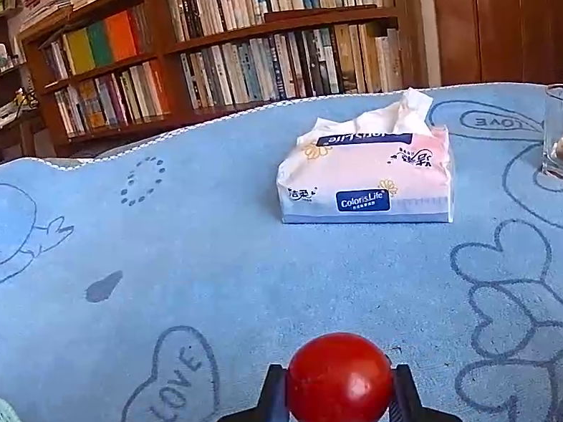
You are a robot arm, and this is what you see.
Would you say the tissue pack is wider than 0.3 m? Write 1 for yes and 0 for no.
0

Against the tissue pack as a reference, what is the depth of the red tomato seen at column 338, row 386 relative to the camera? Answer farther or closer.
closer

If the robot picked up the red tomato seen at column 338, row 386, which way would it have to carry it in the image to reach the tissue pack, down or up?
up

